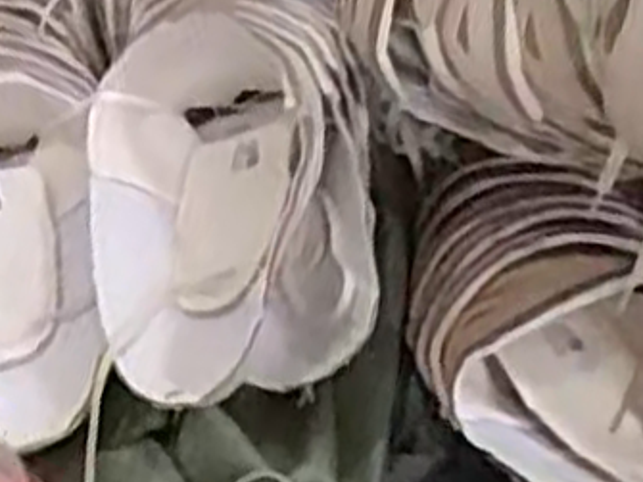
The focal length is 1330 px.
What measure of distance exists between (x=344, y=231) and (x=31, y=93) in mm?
219

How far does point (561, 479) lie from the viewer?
746 mm

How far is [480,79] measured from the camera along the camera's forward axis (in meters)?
0.771

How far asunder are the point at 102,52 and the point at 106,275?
0.274 m

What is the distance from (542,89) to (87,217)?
10.87 inches

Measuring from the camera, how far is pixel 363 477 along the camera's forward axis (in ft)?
2.710

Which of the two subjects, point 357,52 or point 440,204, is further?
point 440,204

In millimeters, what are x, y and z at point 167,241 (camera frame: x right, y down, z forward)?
(-90, 0, 777)

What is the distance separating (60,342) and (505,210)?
0.292 metres

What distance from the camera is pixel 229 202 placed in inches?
31.33

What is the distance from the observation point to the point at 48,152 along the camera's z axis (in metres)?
0.823

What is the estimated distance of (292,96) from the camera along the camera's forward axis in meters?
0.732

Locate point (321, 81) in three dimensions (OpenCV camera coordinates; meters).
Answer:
(0.000, -0.093, 0.777)

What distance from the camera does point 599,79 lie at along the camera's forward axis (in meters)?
0.711

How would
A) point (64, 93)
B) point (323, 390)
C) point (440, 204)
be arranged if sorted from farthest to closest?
point (440, 204) > point (64, 93) > point (323, 390)

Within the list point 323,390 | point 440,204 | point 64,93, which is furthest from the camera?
point 440,204

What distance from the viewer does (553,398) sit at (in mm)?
774

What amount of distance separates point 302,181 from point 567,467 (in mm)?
222

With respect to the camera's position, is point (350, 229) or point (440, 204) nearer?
point (350, 229)

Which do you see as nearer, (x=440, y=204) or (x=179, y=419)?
(x=179, y=419)

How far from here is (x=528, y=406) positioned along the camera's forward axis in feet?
2.549

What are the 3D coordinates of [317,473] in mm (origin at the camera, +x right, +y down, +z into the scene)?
(-2, 133, 766)

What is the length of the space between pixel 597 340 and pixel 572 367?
0.120ft
